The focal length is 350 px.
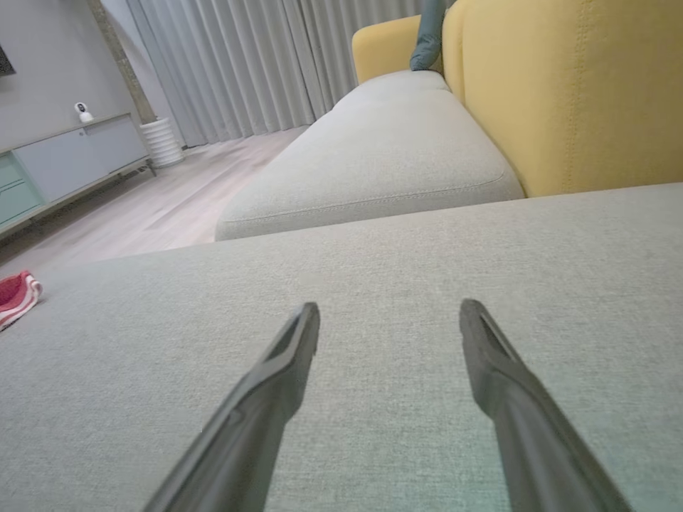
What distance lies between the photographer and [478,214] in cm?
35.1

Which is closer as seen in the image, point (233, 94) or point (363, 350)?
point (363, 350)

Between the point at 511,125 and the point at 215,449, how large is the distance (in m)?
0.725

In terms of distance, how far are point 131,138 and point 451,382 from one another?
3317mm

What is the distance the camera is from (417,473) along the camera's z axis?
0.144 m

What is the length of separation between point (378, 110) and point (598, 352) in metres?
1.081

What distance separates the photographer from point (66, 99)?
277.7 centimetres

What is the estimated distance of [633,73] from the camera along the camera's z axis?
375 millimetres

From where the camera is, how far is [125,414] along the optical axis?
22.2cm

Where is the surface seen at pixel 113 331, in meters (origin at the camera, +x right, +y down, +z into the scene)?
(-0.190, 0.064, 0.310)

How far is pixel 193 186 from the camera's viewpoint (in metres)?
2.472

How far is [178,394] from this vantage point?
0.733 ft

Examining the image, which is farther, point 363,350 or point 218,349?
point 218,349

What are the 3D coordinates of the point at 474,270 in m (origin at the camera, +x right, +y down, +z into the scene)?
(0.099, 0.011, 0.254)

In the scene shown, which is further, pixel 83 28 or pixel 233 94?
pixel 233 94

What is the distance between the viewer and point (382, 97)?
1377 millimetres

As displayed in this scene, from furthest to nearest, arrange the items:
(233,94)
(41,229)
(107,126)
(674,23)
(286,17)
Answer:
1. (233,94)
2. (286,17)
3. (107,126)
4. (41,229)
5. (674,23)

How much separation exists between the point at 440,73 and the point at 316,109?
1.785 meters

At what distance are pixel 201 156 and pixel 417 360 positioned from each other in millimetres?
3608

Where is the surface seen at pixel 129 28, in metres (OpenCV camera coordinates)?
(-1.907, -2.057, 3.496)

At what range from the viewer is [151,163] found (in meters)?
3.100

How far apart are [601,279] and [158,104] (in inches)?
165.36

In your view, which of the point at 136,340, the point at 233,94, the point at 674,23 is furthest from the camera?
the point at 233,94
